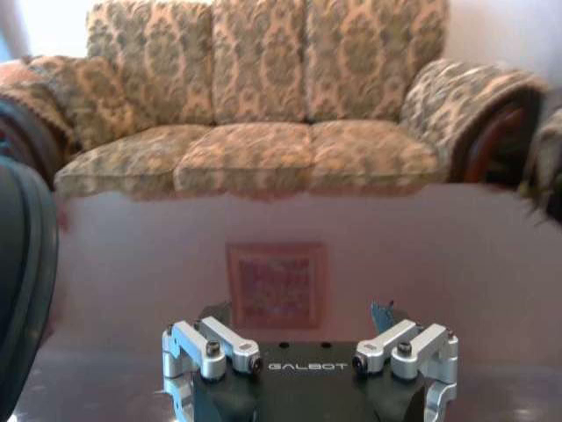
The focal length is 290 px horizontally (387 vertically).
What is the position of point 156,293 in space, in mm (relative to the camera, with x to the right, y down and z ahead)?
(-216, 100, 490)

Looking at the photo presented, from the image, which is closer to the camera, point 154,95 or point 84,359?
point 84,359

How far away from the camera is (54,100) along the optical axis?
4.269 ft

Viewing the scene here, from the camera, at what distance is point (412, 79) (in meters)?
1.573

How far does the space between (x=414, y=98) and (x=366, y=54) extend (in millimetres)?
311

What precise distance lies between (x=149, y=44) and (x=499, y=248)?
5.867ft

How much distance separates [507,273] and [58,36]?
2.631 metres

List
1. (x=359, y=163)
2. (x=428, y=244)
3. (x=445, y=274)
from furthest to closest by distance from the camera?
(x=359, y=163)
(x=428, y=244)
(x=445, y=274)

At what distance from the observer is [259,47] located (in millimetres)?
1617

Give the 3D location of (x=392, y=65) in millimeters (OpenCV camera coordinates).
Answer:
(600, -615, 1562)

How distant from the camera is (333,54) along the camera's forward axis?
157.6cm

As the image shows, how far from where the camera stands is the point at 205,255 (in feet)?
1.871

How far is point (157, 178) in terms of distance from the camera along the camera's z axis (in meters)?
1.187

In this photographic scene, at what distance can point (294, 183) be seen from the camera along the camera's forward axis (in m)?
1.144

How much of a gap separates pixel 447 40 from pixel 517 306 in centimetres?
181.7

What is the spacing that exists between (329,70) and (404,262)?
4.117ft

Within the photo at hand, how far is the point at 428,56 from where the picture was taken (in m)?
1.556

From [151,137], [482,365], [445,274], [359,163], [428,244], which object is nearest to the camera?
[482,365]

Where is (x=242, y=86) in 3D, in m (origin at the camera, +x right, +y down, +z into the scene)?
(-0.231, -0.557, 1.653)

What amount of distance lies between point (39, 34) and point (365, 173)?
232.3 cm

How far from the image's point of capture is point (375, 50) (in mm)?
1552

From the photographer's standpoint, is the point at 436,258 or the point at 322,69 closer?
the point at 436,258

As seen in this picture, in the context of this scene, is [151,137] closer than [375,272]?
No
